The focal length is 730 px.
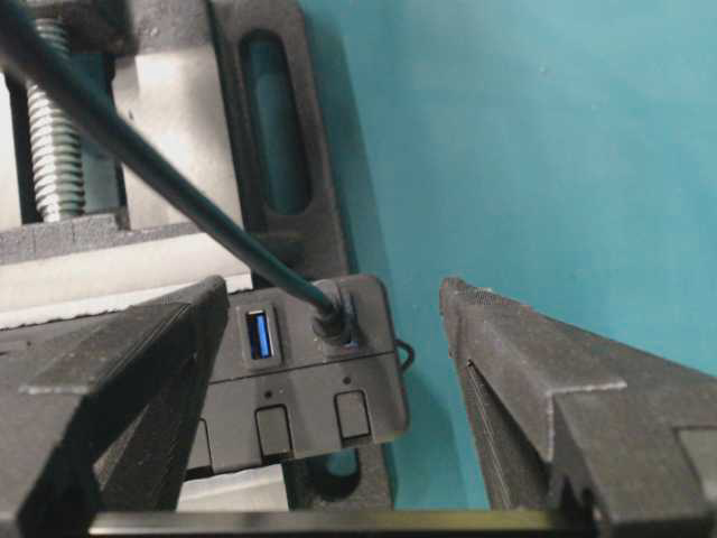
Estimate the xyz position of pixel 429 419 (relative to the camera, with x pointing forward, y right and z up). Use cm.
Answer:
(24.2, 2.5, -4.7)

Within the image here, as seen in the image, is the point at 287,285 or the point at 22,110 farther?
the point at 22,110

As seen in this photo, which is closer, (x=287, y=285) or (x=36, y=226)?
(x=287, y=285)

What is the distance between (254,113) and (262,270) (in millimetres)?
158

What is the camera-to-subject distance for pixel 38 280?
18.9cm

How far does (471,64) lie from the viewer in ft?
0.878

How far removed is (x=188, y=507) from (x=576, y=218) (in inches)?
6.43

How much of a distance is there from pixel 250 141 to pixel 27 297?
9.2cm

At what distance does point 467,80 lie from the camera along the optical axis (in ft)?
0.874

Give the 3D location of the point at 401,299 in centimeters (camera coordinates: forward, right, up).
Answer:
(24.9, 1.6, -0.7)

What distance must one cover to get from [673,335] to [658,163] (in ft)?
0.207

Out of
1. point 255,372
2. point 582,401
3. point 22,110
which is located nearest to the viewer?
point 582,401

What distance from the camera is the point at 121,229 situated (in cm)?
20.2

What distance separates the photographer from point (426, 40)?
268mm

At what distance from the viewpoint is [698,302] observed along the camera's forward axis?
0.838 ft

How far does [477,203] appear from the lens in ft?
0.845

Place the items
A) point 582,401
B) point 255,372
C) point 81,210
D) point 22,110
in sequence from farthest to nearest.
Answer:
point 22,110
point 81,210
point 255,372
point 582,401

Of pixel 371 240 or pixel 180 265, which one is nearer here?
pixel 180 265

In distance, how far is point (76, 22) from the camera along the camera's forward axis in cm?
21.9

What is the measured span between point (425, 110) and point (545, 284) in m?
0.075

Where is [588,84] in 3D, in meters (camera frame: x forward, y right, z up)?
(0.269, 0.087, 0.072)

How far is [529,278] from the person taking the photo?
0.253 m

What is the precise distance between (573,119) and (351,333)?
0.135 m
